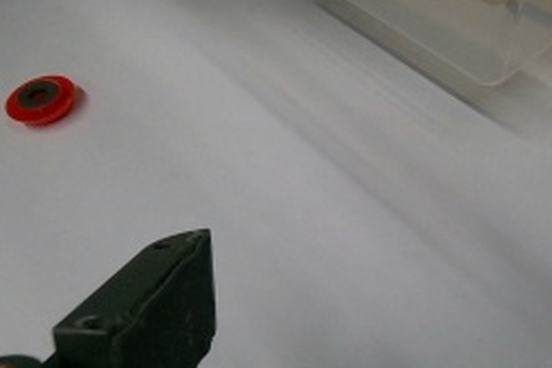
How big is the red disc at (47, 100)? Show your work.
Actual span ≈ 3.0 cm
Endpoints: (7, 100), (75, 100)
Span in pixels = 75 - 7 = 68 px
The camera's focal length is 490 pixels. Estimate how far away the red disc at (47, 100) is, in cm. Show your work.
Distance from the camera = focal length · actual span / span in pixels = 490 · 3.0 / 68 = 21.6 cm
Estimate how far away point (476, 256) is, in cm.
16.5
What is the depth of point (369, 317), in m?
0.155
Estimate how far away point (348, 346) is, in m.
0.150
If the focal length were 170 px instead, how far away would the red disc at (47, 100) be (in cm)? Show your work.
Distance from the camera = focal length · actual span / span in pixels = 170 · 3.0 / 68 = 7.5 cm
